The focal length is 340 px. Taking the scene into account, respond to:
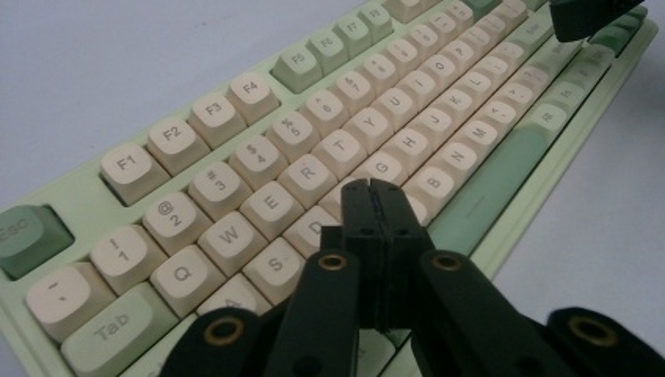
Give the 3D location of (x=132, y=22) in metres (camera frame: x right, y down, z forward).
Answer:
(-0.135, -0.112, 0.227)

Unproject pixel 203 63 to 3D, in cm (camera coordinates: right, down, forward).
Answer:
(-8.0, -7.7, 21.0)

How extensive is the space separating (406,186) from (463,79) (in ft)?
0.25

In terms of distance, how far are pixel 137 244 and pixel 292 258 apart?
0.05m

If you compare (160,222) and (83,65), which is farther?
(83,65)

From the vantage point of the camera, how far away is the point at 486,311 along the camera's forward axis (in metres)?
0.06

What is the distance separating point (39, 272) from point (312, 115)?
0.363 feet

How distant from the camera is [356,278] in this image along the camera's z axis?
0.07m

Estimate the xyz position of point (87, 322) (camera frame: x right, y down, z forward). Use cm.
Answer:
(-7.2, 3.9, 9.9)

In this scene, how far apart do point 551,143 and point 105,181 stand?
7.70 inches

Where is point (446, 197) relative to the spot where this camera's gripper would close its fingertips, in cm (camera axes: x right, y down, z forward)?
(3.5, -0.4, 2.1)

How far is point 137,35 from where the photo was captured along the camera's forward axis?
22.0 centimetres

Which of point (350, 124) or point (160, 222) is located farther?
point (350, 124)

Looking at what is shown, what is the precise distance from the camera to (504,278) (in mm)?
148

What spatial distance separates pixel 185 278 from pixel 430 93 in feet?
0.44

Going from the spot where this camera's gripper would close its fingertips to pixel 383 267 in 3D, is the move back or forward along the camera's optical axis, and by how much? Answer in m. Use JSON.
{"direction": "back", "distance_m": 0.036}

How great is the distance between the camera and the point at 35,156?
0.17m

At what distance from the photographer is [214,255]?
115mm

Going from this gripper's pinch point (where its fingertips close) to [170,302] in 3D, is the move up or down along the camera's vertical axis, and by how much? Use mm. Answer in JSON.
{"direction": "down", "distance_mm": 28}

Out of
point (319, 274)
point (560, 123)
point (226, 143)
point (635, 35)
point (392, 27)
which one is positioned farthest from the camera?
point (635, 35)

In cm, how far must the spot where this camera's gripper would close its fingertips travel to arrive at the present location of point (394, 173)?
3.1

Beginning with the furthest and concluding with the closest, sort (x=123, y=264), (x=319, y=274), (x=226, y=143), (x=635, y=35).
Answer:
(x=635, y=35) > (x=226, y=143) > (x=123, y=264) > (x=319, y=274)

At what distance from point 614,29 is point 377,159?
0.19 meters

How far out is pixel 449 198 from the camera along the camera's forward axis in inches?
5.43

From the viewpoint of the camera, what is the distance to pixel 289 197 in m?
0.13

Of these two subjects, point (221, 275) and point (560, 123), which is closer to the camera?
point (221, 275)

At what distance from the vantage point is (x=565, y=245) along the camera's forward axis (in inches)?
6.24
